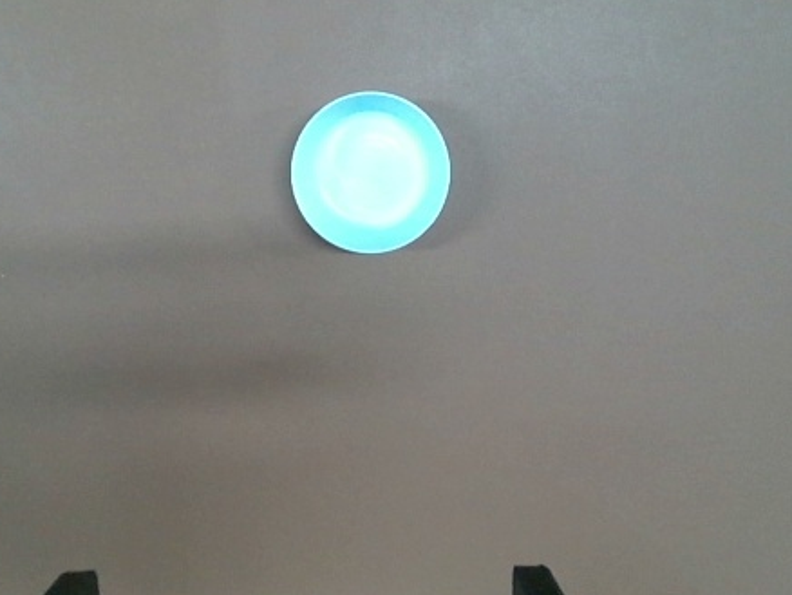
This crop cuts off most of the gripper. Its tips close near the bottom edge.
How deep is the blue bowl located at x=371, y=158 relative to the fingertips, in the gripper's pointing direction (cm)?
40.9 cm.
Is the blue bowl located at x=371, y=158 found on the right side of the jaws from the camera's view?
Yes.
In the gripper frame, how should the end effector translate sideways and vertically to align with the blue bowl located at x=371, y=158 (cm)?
Right: 2.9 cm; up: 14.5 cm.
